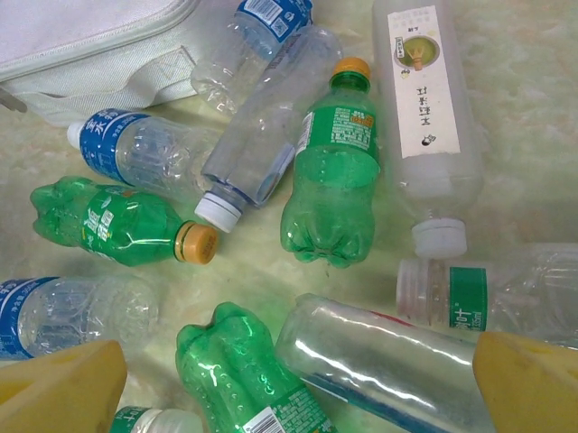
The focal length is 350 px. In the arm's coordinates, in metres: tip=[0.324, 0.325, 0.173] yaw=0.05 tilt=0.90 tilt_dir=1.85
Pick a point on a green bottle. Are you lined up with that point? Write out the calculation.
Green bottle: pixel (328, 223)
Spot straight below the gripper: (352, 365)
Gap right in the picture ~ -0.007 m
Gap up in the picture ~ 0.080 m
Picture right, in the arm's axes = (cos(yaw), sin(yaw)) = (cos(0.05), sin(0.05)) = (0.999, 0.050)
Picture up, in the arm's axes = (-sin(yaw), cos(yaw)) = (-0.050, 0.999)
Move = gap right * picture right + gap up * picture up = -0.007 * (0.999, 0.050) + 0.080 * (-0.050, 0.999) = (-0.011, 0.080) m
Target = tip + move = (0.324, 0.325) + (-0.011, 0.080) = (0.313, 0.405) m
Length of the move = sqrt((-0.011)**2 + 0.080**2) = 0.081 m
Lined up (within 0.02 m)? 0.081 >= 0.02, so no
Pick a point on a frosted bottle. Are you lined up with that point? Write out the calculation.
Frosted bottle: pixel (430, 137)
Spot straight below the gripper: (352, 365)
Gap right in the picture ~ 0.060 m
Gap up in the picture ~ 0.126 m
Picture right, in the arm's axes = (cos(yaw), sin(yaw)) = (cos(0.05), sin(0.05)) = (0.999, 0.050)
Picture up, in the arm's axes = (-sin(yaw), cos(yaw)) = (-0.050, 0.999)
Move = gap right * picture right + gap up * picture up = 0.060 * (0.999, 0.050) + 0.126 * (-0.050, 0.999) = (0.054, 0.129) m
Target = tip + move = (0.324, 0.325) + (0.054, 0.129) = (0.378, 0.454) m
Length of the move = sqrt(0.054**2 + 0.129**2) = 0.140 m
Lined up (within 0.02 m)? 0.140 >= 0.02, so no
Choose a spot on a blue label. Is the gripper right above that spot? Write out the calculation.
Blue label: pixel (101, 133)
Spot straight below the gripper: (352, 365)
Gap right in the picture ~ -0.188 m
Gap up in the picture ~ 0.181 m
Picture right, in the arm's axes = (cos(yaw), sin(yaw)) = (cos(0.05), sin(0.05)) = (0.999, 0.050)
Picture up, in the arm's axes = (-sin(yaw), cos(yaw)) = (-0.050, 0.999)
Move = gap right * picture right + gap up * picture up = -0.188 * (0.999, 0.050) + 0.181 * (-0.050, 0.999) = (-0.197, 0.171) m
Target = tip + move = (0.324, 0.325) + (-0.197, 0.171) = (0.127, 0.496) m
Length of the move = sqrt((-0.197)**2 + 0.171**2) = 0.261 m
Lined up (within 0.02 m)? 0.261 >= 0.02, so no
